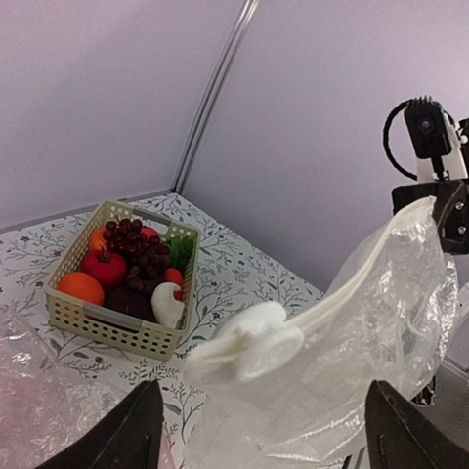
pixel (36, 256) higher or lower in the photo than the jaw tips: higher
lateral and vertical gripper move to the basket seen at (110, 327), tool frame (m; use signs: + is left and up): (0.21, -0.21)
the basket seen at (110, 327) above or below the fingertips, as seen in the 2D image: above
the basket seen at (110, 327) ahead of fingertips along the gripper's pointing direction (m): 0.25
